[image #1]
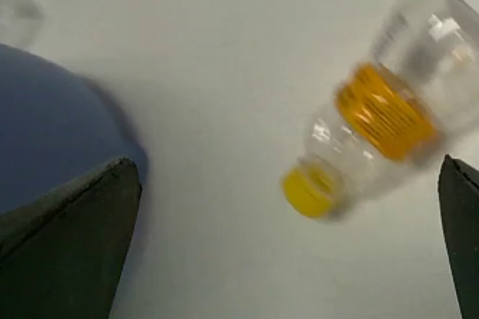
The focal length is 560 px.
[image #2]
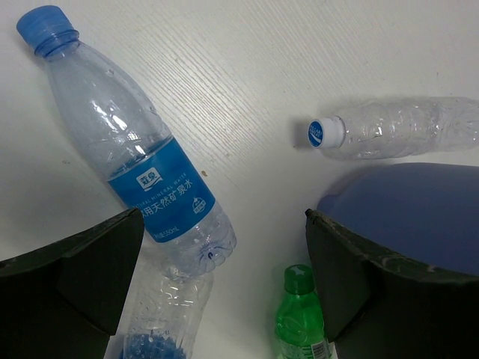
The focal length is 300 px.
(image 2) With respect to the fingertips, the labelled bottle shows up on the left side of the frame.
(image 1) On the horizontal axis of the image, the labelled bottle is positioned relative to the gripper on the right.
